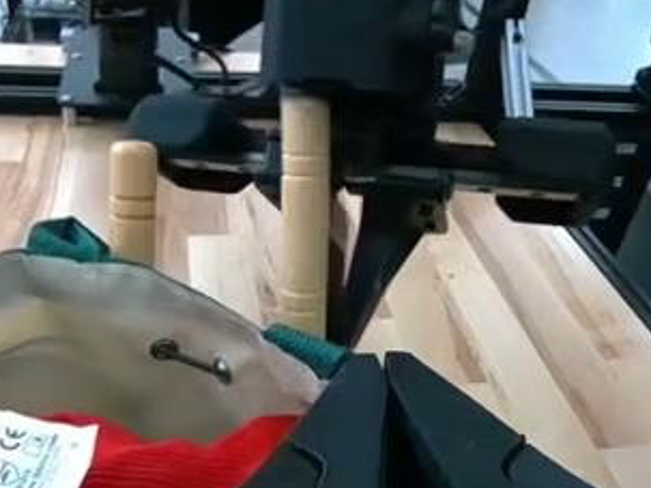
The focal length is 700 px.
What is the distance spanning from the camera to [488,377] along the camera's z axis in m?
0.436

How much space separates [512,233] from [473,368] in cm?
17.8

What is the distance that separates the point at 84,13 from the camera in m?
0.626

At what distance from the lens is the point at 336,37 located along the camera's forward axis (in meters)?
0.234

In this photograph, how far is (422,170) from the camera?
267 mm

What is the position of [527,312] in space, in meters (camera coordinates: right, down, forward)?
(0.144, 0.049, 0.496)

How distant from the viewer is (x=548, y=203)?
0.285 meters

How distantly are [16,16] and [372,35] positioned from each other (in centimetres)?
260.0

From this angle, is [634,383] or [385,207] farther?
[634,383]

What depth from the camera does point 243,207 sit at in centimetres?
56.9

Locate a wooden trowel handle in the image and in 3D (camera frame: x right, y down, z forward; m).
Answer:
(306, 196), at (-0.007, -0.017, 0.254)

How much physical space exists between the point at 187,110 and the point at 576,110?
2.002ft

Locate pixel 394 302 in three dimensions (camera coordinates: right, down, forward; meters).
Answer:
(0.048, 0.041, 0.488)

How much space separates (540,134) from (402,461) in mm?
193

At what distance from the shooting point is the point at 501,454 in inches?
2.78

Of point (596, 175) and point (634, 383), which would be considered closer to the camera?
point (596, 175)

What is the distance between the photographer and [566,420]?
1.350 ft

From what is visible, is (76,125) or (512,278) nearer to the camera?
(512,278)
